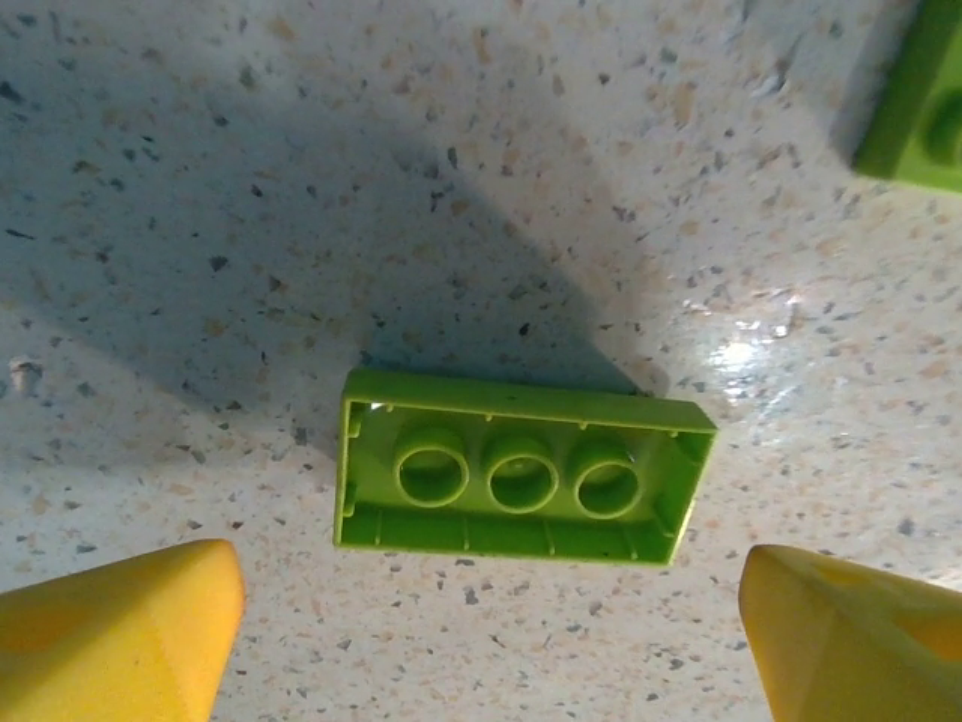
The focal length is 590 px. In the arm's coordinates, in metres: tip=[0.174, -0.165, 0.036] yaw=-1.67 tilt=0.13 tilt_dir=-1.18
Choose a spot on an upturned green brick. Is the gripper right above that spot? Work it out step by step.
Upturned green brick: pixel (519, 485)
Spot straight below the gripper: (479, 509)
Gap right in the image ~ 0.008 m
Gap up in the image ~ 0.005 m
Image right, in the arm's axes = (cos(yaw), sin(yaw)) = (cos(-1.67), sin(-1.67)) = (-0.099, -0.995)
Image up, in the arm's axes = (-sin(yaw), cos(yaw)) = (0.995, -0.099)
Move = gap right * image right + gap up * image up = 0.008 * (-0.099, -0.995) + 0.005 * (0.995, -0.099) = (0.004, -0.008) m
New position = tip + move = (0.174, -0.165) + (0.004, -0.008) = (0.178, -0.173) m
Length of the move = sqrt(0.004**2 + (-0.008)**2) = 0.009 m
Lined up (within 0.02 m)? 0.009 < 0.02, so yes
